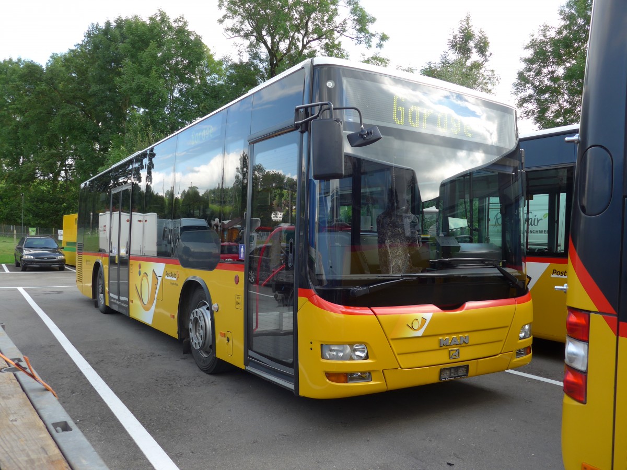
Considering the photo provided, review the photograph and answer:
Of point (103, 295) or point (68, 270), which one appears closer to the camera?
point (103, 295)

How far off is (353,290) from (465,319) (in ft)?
3.71

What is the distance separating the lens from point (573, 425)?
248 centimetres

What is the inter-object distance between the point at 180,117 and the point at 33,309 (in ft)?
54.3

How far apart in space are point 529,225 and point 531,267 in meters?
0.61

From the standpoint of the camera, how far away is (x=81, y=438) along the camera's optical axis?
2.46m

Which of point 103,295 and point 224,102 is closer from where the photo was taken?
point 103,295

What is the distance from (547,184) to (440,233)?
359 cm

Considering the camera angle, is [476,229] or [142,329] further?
[142,329]

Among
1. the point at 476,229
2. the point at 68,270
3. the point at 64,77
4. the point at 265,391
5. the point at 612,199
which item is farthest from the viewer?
the point at 64,77

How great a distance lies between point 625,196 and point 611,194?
63 mm

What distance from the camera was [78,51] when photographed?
38.1 metres

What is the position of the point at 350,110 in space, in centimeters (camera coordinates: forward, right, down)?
(447, 31, -104)

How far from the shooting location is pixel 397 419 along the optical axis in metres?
4.88

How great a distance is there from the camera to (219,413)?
5094mm

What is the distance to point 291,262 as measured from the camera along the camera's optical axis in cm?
466

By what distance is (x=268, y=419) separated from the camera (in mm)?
4941

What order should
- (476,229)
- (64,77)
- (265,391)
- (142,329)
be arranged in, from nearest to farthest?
1. (476,229)
2. (265,391)
3. (142,329)
4. (64,77)

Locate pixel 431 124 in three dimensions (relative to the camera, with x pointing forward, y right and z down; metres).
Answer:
(4.86, 1.08, -1.01)

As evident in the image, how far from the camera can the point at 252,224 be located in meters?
5.47

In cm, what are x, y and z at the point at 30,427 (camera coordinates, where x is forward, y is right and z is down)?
(254, -135, 92)

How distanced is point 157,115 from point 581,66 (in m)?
19.6

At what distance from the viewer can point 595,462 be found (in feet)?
7.72
